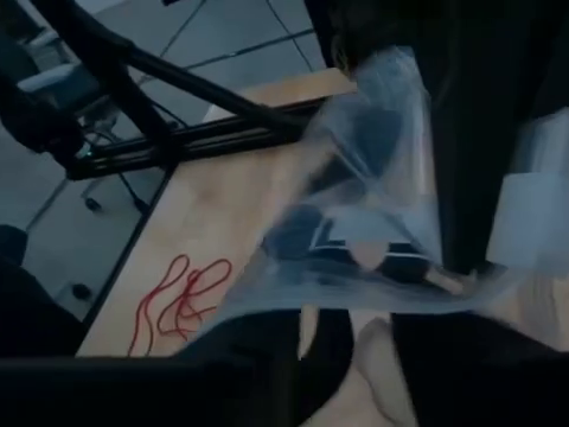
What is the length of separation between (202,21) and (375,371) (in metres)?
3.906

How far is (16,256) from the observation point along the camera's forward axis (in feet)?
4.006

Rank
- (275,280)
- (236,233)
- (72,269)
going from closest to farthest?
1. (275,280)
2. (236,233)
3. (72,269)

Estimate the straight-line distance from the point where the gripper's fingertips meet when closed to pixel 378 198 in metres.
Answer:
0.027

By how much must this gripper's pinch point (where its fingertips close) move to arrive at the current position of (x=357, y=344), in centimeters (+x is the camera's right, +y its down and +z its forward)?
(5.0, 10.0, 23.8)

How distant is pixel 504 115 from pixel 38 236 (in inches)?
101.54

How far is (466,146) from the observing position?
7.0 cm

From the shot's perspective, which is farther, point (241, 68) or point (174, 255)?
point (241, 68)

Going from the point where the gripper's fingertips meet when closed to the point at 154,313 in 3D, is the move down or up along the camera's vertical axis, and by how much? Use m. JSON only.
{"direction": "down", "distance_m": 0.103}

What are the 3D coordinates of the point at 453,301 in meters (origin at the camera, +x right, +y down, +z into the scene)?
(0.034, 0.018, 0.076)

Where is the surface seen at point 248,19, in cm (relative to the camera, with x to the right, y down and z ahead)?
(-29.5, -159.8, 318.3)

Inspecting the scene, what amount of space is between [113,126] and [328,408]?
1.837 metres

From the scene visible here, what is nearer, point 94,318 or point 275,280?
point 275,280

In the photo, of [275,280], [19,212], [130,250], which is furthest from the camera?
[19,212]

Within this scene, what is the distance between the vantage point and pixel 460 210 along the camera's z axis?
73 mm

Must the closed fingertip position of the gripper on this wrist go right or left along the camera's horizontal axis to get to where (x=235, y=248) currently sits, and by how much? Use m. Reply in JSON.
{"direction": "left", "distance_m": 0.078}

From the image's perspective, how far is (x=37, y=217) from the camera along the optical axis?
237.4 centimetres

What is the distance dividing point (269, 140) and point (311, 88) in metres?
0.141

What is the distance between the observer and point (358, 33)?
407 millimetres

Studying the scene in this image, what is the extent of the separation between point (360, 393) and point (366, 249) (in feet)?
0.885

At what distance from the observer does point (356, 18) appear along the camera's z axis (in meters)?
0.397

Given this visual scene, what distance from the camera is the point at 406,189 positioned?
92 mm

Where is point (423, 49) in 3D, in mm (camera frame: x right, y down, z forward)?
(34, -40, 91)

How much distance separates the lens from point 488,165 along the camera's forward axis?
0.069m

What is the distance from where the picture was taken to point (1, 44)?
1.770m

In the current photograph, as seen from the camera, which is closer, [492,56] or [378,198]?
[492,56]
